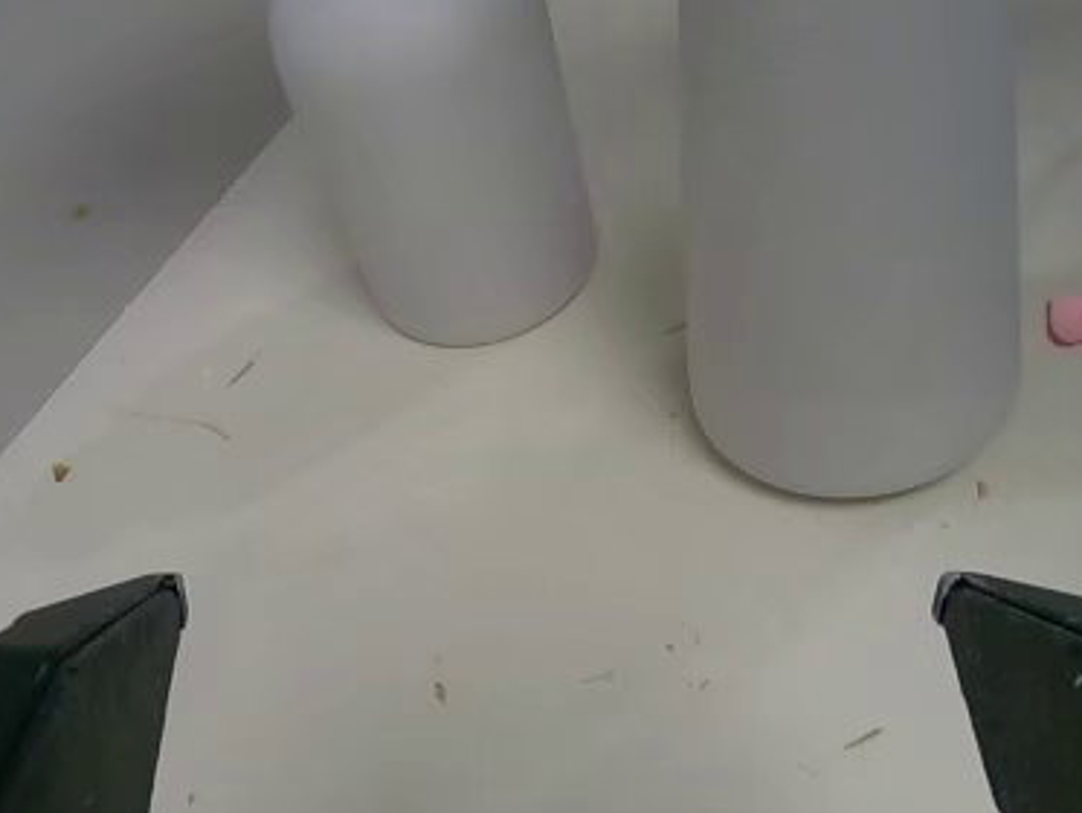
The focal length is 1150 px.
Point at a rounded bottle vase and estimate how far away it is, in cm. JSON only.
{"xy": [430, 111], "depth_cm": 29.0}
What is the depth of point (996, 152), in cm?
21.2
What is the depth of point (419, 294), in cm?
33.1
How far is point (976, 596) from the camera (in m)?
0.098
